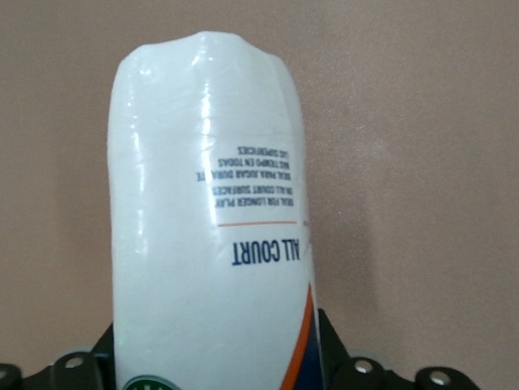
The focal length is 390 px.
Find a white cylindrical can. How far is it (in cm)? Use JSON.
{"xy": [216, 332], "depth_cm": 10.3}
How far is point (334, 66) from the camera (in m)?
0.18
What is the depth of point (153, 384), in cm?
10.3
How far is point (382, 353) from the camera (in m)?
0.16
